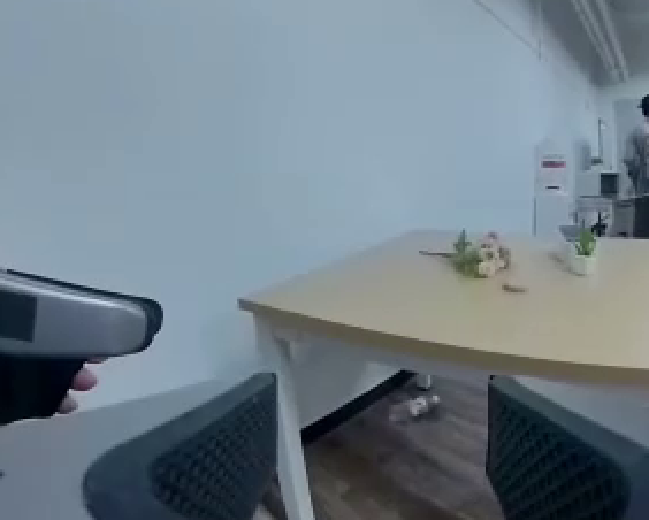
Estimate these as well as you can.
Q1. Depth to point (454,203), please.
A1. 5.8 ft

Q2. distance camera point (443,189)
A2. 5.5 ft

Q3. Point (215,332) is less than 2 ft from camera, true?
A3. No

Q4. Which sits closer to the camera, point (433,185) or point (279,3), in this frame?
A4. Point (279,3)

